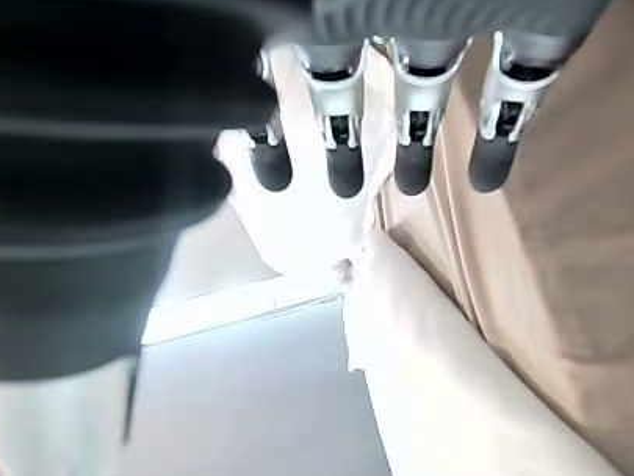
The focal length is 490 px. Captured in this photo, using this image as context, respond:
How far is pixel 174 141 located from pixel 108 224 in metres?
0.015

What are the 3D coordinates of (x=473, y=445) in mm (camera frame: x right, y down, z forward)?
(146, 193, 441)

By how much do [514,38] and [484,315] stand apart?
0.396 metres

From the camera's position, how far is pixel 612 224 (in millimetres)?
368

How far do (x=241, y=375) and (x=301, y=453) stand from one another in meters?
0.321

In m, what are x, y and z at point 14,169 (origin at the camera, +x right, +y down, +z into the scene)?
(-0.039, -0.009, 0.067)

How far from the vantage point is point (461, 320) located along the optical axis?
497 mm

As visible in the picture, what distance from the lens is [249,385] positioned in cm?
162.3

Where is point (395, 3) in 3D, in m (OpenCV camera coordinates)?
(0.013, -0.037, 0.081)

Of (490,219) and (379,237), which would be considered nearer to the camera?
(490,219)

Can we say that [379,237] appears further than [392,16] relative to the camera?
Yes

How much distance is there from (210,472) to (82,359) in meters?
1.637

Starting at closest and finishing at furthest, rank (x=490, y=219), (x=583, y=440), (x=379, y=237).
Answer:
(x=583, y=440), (x=490, y=219), (x=379, y=237)

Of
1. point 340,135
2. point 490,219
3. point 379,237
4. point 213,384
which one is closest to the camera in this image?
point 340,135

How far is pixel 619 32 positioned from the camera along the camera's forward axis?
385mm

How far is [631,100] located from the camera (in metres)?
0.377

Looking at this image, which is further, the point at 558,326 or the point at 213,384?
the point at 213,384

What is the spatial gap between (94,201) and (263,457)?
1630 millimetres

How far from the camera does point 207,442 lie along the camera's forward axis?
156.6cm

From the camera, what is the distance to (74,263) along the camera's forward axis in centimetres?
7.5

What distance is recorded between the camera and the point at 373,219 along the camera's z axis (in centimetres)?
70.9

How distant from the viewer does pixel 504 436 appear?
1.314 feet

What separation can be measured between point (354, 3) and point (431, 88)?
6.3 centimetres
